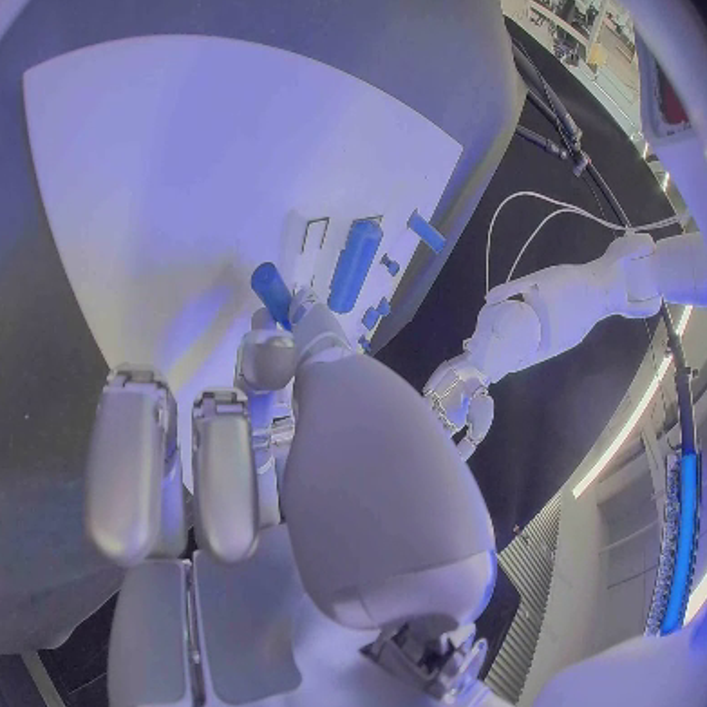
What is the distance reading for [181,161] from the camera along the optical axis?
2.50 inches

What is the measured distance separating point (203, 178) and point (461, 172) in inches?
14.85

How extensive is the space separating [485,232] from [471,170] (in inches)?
12.87

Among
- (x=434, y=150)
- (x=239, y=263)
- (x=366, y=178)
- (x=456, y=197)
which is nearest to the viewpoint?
(x=239, y=263)

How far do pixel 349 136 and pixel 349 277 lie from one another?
0.08 m

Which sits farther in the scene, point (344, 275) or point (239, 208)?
point (344, 275)

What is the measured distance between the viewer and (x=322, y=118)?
0.10m

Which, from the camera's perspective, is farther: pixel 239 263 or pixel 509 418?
pixel 509 418

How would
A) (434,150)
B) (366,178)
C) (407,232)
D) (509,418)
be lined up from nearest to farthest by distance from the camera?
1. (366,178)
2. (434,150)
3. (407,232)
4. (509,418)

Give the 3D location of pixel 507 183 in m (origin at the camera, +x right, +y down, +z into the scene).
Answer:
(0.431, -0.374, 0.550)

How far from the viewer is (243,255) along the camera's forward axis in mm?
115

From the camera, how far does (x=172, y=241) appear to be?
0.254 ft

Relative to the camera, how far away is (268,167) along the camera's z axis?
0.10 meters

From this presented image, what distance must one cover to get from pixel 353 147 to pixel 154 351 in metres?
0.15

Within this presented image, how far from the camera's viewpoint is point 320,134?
0.353 ft

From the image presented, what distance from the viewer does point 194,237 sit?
8.6 centimetres

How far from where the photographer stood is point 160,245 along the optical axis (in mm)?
73

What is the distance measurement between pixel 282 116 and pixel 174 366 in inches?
4.63

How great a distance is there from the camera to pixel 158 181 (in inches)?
2.37

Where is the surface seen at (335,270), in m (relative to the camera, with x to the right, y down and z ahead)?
(-0.012, -0.048, 0.172)

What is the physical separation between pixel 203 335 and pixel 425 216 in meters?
0.29

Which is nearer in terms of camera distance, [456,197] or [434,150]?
[434,150]

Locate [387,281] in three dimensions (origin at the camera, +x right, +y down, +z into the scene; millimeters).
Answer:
(47, -79, 327)
